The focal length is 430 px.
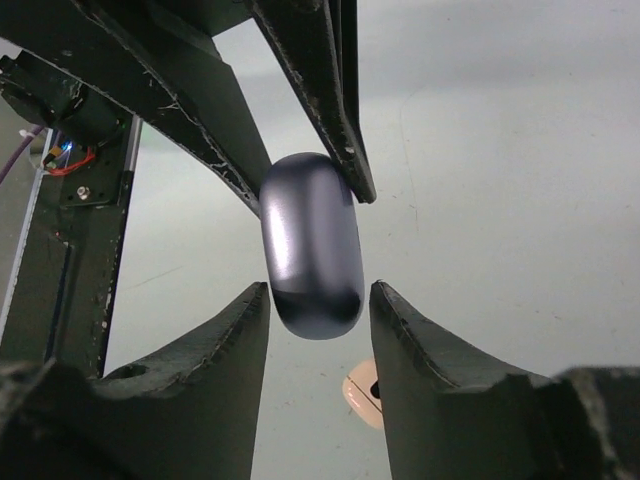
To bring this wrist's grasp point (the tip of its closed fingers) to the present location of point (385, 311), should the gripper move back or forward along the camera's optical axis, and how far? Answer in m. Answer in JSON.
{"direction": "back", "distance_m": 0.037}

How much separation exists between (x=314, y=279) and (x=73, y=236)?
0.439 metres

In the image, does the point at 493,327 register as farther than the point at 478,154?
No

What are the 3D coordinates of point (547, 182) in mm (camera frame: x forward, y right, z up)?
(395, 210, 53)

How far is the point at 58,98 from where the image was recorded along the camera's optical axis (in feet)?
1.353

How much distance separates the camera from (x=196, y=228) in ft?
1.475

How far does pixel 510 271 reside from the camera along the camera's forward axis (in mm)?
375

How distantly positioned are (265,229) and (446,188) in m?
0.312

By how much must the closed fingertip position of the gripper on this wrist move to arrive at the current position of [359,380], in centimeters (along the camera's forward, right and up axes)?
(19.8, 3.2, -9.6)

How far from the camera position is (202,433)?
0.064 metres

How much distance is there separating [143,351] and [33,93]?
26.1cm

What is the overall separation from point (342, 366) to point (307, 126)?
25.2 cm

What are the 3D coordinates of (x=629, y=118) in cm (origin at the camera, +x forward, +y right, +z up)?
(40.1, 29.1, 11.4)

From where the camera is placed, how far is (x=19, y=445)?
0.031 m

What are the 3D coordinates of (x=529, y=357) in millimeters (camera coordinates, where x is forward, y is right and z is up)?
(349, 171, -96)

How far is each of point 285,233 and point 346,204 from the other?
0.023 meters

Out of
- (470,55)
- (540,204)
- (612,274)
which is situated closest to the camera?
(612,274)

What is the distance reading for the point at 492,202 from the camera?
0.399 m

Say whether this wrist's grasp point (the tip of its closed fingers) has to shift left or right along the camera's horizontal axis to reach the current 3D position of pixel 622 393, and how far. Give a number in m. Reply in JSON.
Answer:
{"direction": "right", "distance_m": 0.024}

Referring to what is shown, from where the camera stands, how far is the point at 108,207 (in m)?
0.479

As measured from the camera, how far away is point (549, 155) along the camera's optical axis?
1.323 feet

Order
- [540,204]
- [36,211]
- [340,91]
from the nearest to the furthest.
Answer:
[340,91] < [540,204] < [36,211]

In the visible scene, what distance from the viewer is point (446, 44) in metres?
0.467

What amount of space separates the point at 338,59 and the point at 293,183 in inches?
1.51

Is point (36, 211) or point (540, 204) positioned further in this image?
point (36, 211)

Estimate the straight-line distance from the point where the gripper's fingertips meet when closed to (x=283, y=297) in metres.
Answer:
0.020

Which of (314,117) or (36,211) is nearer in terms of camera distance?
(314,117)
